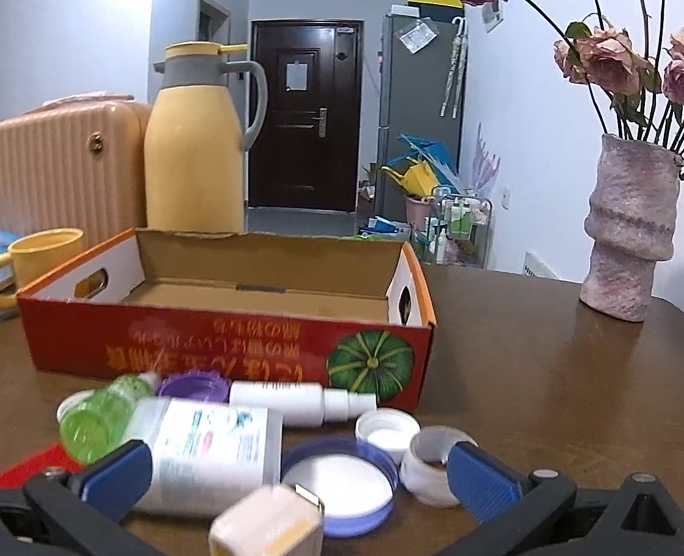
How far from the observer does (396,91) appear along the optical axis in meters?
2.860

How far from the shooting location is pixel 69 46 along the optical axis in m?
2.387

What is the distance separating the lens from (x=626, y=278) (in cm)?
52.2

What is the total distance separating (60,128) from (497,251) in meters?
1.761

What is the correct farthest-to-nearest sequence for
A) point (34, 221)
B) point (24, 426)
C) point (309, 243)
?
point (34, 221) > point (309, 243) > point (24, 426)

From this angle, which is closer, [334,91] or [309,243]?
[309,243]

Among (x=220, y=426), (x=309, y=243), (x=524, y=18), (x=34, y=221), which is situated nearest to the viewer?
(x=220, y=426)

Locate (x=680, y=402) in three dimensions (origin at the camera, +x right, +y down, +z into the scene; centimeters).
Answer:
(33.9, 10.7, 34.5)

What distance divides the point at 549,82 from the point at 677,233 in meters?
0.912

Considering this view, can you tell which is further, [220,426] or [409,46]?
[409,46]

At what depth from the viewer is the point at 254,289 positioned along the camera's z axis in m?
0.522

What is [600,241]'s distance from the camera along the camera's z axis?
539 millimetres

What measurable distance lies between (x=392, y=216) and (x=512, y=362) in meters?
2.798

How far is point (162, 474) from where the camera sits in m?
0.188

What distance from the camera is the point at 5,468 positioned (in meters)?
0.210

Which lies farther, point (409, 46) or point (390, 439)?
point (409, 46)

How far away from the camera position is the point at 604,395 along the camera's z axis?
0.354 metres

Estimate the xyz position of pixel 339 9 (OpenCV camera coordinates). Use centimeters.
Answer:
(3.6, -280.2, 412.8)

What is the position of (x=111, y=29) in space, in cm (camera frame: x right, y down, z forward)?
(-142.1, -167.7, 235.8)

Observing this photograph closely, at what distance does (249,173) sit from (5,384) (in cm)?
466.9

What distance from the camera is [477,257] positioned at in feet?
6.880

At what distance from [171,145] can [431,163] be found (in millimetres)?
2281

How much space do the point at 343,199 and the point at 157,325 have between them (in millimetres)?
4530
